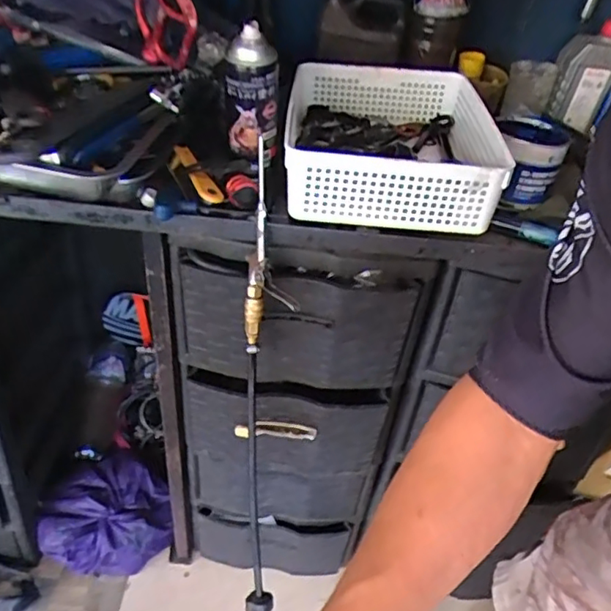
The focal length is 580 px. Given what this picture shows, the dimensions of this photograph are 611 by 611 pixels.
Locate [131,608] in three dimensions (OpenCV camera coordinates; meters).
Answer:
(-0.342, 0.596, 1.145)

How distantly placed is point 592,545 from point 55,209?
2.214ft

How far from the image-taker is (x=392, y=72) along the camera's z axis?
2.785ft

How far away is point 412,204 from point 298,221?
0.127 m

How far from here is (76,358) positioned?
1.264m

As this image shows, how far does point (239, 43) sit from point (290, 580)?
1.007 meters

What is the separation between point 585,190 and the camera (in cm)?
33.1

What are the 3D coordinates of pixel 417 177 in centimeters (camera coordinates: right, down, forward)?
(11.7, -13.3, 60.7)

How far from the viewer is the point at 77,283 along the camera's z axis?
1093mm

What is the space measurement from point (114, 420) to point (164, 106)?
0.833 meters

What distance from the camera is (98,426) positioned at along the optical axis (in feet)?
4.230

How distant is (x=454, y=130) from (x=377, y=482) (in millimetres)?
603

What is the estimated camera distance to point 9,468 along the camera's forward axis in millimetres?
1013

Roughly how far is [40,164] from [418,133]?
0.525m

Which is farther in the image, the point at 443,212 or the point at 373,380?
the point at 373,380

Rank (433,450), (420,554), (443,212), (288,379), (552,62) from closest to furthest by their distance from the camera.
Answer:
(420,554) → (433,450) → (443,212) → (288,379) → (552,62)

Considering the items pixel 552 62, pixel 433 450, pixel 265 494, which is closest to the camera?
pixel 433 450

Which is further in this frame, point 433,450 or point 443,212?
point 443,212

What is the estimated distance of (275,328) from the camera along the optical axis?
0.761 meters

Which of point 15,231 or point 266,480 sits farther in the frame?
point 266,480

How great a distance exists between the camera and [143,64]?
0.743 meters

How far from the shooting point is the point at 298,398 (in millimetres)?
821

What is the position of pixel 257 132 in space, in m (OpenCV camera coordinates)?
(-0.060, -0.216, 0.727)
